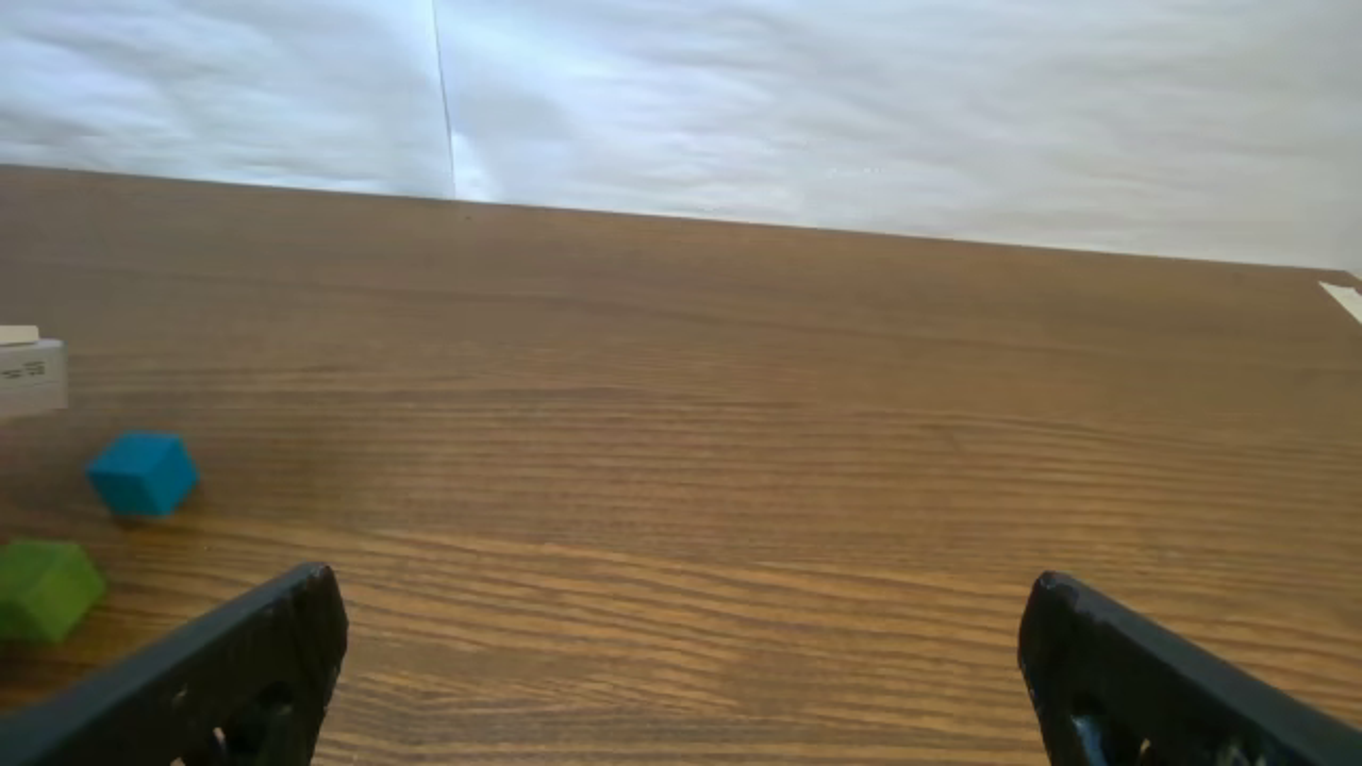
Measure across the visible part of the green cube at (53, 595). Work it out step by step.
Real size ≈ 3.8 cm
Opposite edges: (53, 541), (53, 643)
Size in the image = 643 − 541 = 102 px
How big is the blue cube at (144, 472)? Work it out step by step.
Real size ≈ 3.9 cm
Opposite edges: (118, 442), (175, 508)
Size in the image = √((175 − 118)² + (508 − 442)²) = 87 px
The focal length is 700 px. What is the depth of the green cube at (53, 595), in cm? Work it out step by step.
Depth = focal length × real size ÷ size in the image = 700 × 3.8 ÷ 102 = 26.1 cm
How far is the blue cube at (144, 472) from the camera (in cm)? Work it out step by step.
Depth = focal length × real size ÷ size in the image = 700 × 3.9 ÷ 87 = 31.4 cm
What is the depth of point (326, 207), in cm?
59.7
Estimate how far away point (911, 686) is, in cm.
26.6
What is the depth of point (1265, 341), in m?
0.497
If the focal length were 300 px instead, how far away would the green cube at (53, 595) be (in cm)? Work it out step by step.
Depth = focal length × real size ÷ size in the image = 300 × 3.8 ÷ 102 = 11.2 cm
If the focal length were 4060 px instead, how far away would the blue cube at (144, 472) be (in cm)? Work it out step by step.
Depth = focal length × real size ÷ size in the image = 4060 × 3.9 ÷ 87 = 182.0 cm
